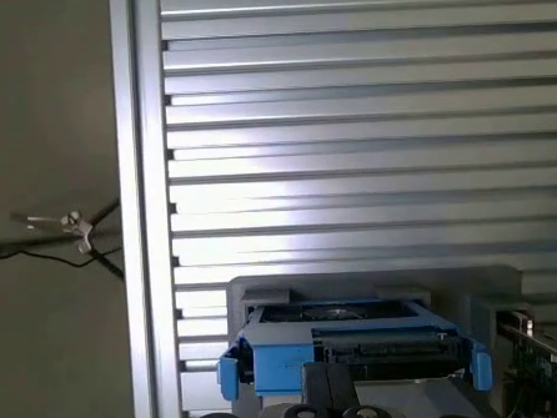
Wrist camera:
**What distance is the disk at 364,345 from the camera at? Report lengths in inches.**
8.4 in

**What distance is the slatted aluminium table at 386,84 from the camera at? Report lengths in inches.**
14.4 in

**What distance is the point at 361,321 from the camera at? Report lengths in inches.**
10.1 in

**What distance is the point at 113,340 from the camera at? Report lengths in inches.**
47.0 in

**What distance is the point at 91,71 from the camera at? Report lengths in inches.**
47.9 in

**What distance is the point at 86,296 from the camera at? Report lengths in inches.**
47.2 in

